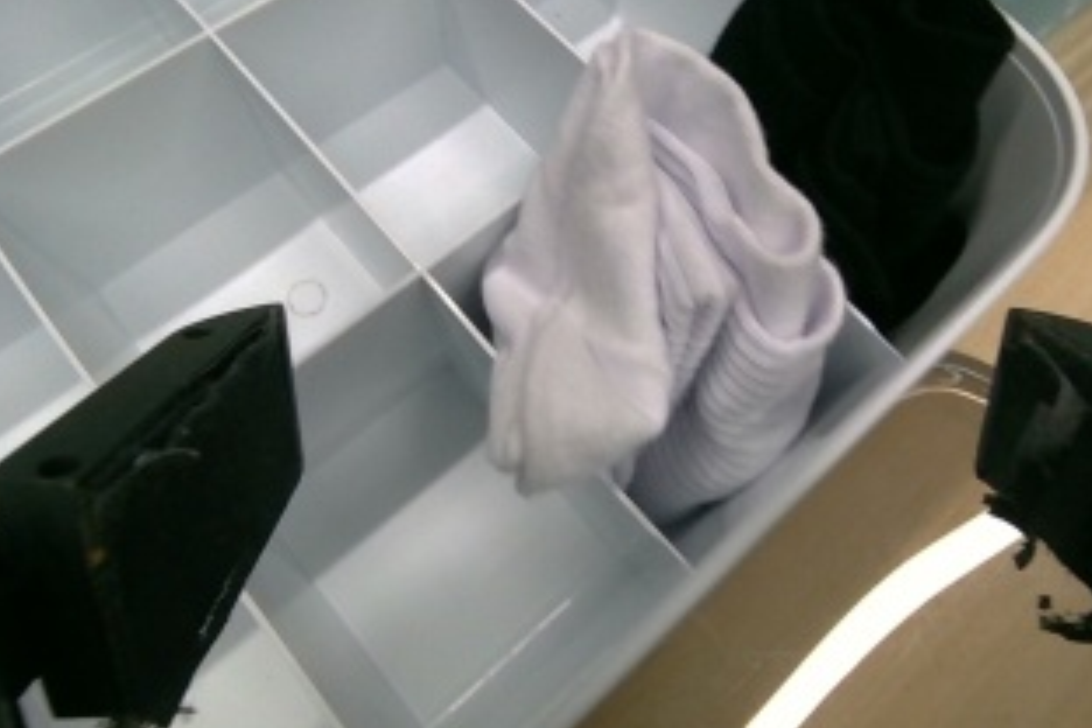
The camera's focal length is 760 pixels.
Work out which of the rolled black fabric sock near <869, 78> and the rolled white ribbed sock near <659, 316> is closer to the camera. The rolled white ribbed sock.
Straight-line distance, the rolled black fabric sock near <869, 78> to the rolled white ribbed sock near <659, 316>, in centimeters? The distance is about 7.4 cm.
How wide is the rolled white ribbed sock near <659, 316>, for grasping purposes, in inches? Roughly 2.6 in.
